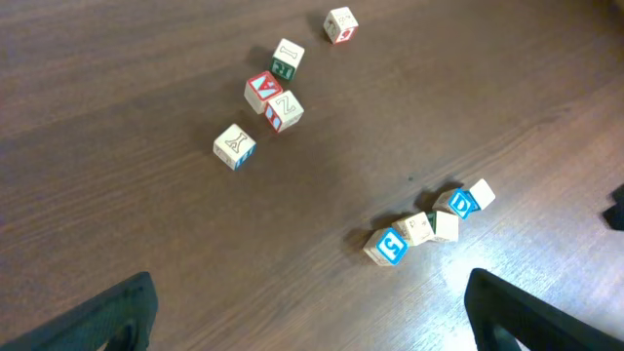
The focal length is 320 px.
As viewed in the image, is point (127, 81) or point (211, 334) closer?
point (211, 334)

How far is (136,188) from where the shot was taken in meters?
0.308

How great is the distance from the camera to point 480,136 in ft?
1.525

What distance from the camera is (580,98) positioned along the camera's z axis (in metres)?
0.565

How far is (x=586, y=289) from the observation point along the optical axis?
0.442 metres

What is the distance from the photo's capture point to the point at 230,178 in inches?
13.32

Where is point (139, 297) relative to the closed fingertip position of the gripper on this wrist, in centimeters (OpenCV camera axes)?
(-4.6, 0.0, -0.9)

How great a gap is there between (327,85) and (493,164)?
10.57 inches

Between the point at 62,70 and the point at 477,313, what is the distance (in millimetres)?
406

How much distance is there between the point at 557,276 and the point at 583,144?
9.71 inches

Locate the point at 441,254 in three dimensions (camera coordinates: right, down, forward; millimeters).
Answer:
(158, 97, 389)

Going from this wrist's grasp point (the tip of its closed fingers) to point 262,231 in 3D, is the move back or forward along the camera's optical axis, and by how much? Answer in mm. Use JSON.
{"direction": "forward", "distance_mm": 238}

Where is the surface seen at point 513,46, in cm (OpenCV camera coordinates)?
(35.3, -22.8, 55.1)

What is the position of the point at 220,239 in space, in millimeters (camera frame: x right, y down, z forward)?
(-92, 64, 318)

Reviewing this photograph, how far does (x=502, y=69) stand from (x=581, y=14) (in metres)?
0.312

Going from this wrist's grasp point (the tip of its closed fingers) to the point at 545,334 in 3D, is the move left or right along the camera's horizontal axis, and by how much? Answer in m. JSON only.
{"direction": "right", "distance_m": 0.049}

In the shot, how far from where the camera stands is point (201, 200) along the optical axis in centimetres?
32.3

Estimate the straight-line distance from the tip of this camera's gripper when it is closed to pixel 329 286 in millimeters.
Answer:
257

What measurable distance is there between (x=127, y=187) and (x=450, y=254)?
373 millimetres

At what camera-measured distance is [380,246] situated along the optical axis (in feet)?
1.098

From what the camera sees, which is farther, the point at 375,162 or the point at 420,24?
the point at 420,24

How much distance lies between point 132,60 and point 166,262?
0.722ft

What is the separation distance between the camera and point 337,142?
0.390 m

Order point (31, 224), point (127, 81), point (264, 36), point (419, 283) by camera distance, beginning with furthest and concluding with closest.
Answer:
point (264, 36)
point (419, 283)
point (127, 81)
point (31, 224)

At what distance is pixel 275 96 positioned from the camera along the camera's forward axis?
13.62 inches

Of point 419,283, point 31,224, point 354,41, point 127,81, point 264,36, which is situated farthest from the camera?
point 354,41

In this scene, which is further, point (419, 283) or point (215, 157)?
point (419, 283)
